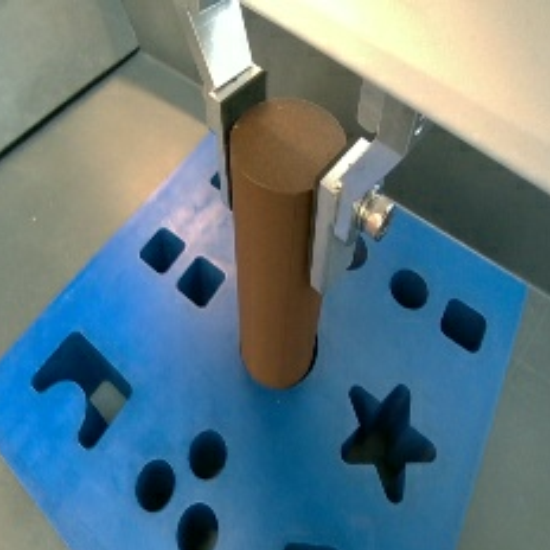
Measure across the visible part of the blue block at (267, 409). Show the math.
Physical size ~ 23.9 cm
Edges: (37, 324), (473, 486)
Size in pixels = sqrt((473 - 37)**2 + (486 - 324)**2) = 465 px
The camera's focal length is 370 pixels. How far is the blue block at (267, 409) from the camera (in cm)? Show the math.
Distance from the camera = focal length * physical size / size in pixels = 370 * 23.9 / 465 = 19.0 cm
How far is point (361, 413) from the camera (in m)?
0.204
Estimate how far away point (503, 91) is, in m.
0.066
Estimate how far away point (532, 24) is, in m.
0.062
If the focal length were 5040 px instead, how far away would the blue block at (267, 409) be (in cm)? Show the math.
Distance from the camera = focal length * physical size / size in pixels = 5040 * 23.9 / 465 = 259.0 cm
